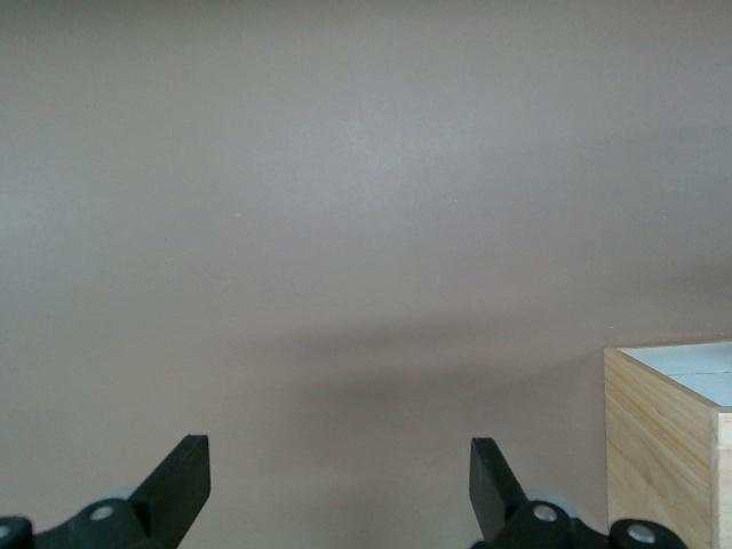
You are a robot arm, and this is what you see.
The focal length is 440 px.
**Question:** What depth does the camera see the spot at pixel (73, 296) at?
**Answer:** About 59.8 cm.

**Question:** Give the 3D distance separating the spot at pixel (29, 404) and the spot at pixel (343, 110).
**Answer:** About 59.8 cm.

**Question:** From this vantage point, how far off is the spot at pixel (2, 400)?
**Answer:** About 62.4 cm.

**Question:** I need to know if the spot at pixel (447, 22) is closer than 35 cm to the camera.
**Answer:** No.

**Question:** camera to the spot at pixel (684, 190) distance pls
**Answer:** About 53.4 cm.

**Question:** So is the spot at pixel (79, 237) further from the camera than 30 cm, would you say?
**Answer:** Yes.

